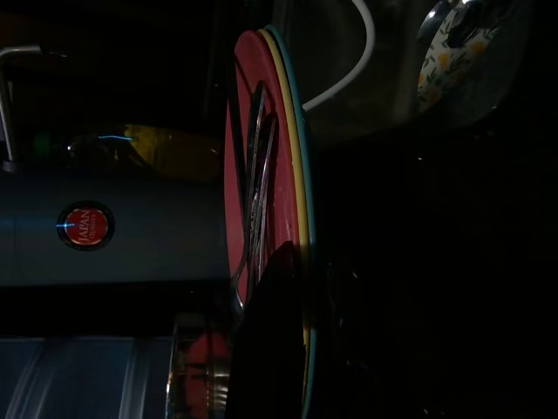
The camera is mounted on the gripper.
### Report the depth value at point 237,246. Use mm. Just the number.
285

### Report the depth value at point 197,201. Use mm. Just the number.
374

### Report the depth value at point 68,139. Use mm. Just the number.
453

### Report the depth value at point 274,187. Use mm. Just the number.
157

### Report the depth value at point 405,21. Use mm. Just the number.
492

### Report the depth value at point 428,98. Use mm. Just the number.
465

